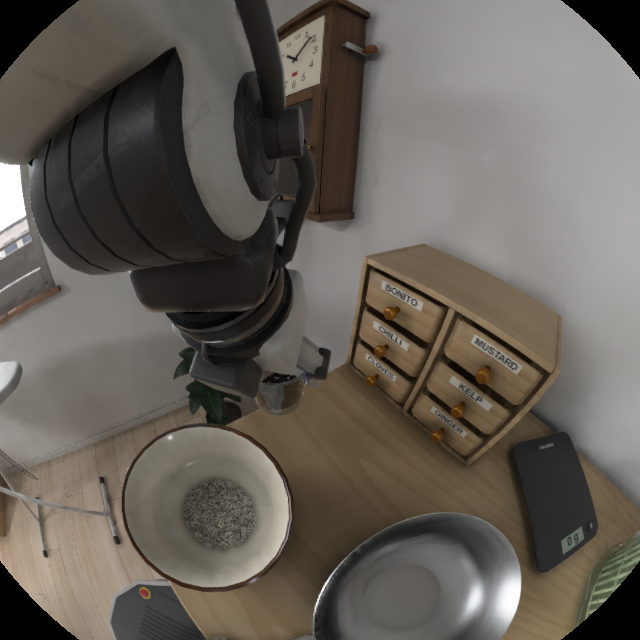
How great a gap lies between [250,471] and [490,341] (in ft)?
0.914

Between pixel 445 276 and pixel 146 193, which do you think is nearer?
pixel 146 193

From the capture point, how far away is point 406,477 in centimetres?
24.6

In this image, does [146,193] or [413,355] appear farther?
[413,355]

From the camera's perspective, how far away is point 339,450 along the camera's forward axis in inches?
11.00

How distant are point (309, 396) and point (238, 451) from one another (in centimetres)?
15.1

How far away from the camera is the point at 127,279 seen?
0.722 meters

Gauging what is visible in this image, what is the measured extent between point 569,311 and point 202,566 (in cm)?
55.5

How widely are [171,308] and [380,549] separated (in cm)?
27.3

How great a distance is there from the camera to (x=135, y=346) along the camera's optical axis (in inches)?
33.91

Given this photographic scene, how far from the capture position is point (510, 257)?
0.291m

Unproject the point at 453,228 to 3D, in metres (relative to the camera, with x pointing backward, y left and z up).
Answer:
(-0.357, -0.234, 0.160)

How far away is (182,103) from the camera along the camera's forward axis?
2.5 cm

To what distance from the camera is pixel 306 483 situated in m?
0.241

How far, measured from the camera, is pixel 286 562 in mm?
159

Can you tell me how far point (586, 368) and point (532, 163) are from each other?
32.9 centimetres

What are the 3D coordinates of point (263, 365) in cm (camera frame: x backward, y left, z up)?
(-14.1, 3.4, -2.7)

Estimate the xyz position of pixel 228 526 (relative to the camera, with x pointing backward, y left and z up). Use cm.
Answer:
(-17.7, 9.7, -21.9)

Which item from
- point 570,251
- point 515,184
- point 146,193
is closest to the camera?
point 146,193

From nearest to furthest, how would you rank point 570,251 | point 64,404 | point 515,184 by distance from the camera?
1. point 570,251
2. point 515,184
3. point 64,404

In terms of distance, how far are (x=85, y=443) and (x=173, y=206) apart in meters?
1.715

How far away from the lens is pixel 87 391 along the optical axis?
0.746 m

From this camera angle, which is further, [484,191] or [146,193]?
[484,191]
